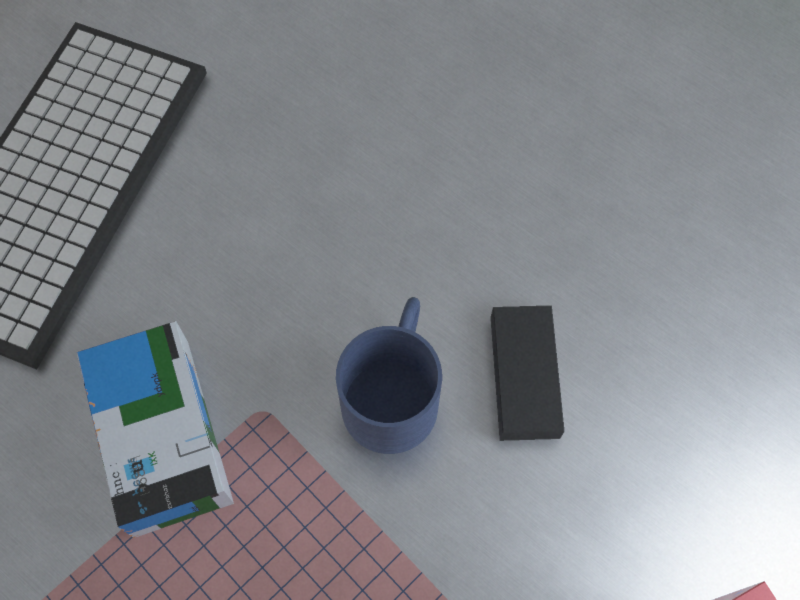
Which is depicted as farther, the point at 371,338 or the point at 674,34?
the point at 674,34

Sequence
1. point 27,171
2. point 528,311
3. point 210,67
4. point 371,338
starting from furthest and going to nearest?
point 210,67 → point 27,171 → point 528,311 → point 371,338

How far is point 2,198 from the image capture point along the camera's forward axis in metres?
0.81

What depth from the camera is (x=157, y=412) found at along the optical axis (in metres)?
0.71

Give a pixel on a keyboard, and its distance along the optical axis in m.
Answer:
(78, 173), 0.819 m

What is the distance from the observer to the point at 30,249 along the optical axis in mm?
793

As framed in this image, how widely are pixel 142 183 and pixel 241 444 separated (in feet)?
0.81

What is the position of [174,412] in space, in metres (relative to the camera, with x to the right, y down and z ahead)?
(-0.163, 0.081, 0.706)

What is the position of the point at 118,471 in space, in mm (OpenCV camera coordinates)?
(-198, 121, 690)

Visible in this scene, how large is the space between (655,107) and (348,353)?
0.37 meters

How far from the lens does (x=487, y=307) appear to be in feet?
2.60

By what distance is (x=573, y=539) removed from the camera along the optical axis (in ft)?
2.36

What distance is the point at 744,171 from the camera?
33.13 inches

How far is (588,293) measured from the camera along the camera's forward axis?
0.80 m

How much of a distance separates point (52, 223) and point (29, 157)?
0.231 feet

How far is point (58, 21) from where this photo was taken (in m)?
0.90

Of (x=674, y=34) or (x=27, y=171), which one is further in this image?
(x=674, y=34)

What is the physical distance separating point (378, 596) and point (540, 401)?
0.608ft
